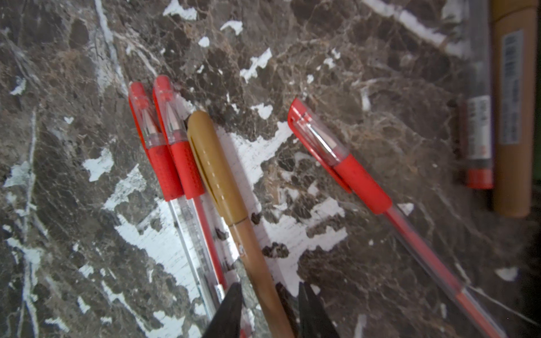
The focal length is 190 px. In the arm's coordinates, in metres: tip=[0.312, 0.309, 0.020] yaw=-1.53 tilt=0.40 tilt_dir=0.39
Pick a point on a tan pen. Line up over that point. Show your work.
Tan pen: pixel (254, 251)
Where the gripper would land: (280, 263)
Gap right in the picture: about -0.014 m
Gap up in the picture: about 0.010 m
Picture right, in the arm's axes = (cos(yaw), sin(yaw)) = (cos(-1.53), sin(-1.53)) = (0.041, -0.999)
Picture up, in the arm's axes = (-sin(yaw), cos(yaw)) = (0.999, 0.041)
Move = gap right * picture right + gap up * picture up = -0.014 * (0.041, -0.999) + 0.010 * (0.999, 0.041) = (0.009, 0.014) m
New position = tip + move = (0.312, 0.309) + (0.009, 0.014) = (0.321, 0.323) m
Distance to move = sqrt(0.009^2 + 0.014^2) = 0.017 m
Lined up already (within 0.02 m)? 0.017 < 0.02, so yes
